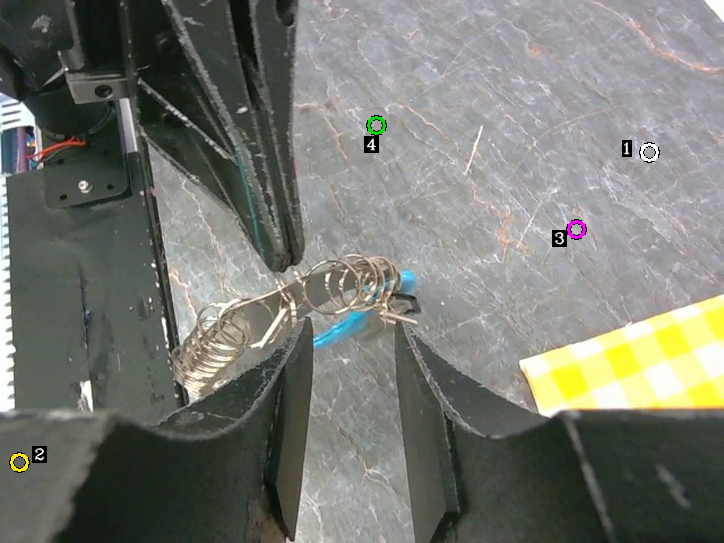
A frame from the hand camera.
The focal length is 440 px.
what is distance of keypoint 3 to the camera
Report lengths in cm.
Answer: about 41.7 centimetres
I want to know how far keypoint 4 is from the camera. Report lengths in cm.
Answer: about 45.1 centimetres
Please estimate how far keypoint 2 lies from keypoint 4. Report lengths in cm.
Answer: about 45.3 centimetres
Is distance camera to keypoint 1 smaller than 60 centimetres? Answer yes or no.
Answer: yes
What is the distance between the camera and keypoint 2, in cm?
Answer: about 3.1 centimetres
